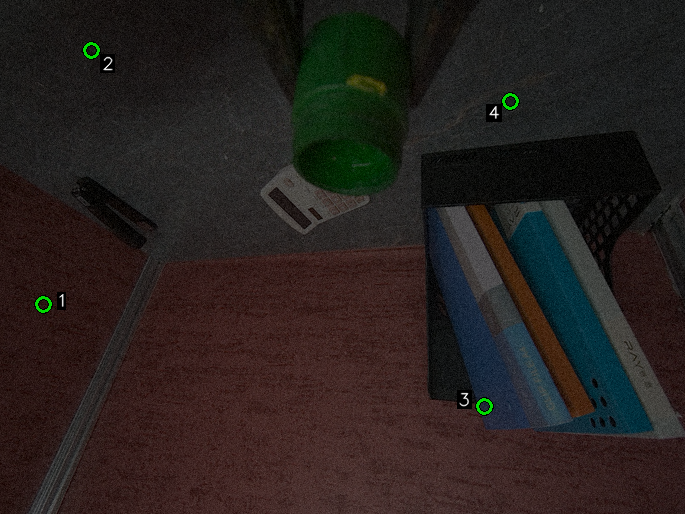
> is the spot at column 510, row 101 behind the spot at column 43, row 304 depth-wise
No
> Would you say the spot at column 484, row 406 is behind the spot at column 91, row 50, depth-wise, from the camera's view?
Yes
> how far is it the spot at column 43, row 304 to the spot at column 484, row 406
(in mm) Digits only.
905
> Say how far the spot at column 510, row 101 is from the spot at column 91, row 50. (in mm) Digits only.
492
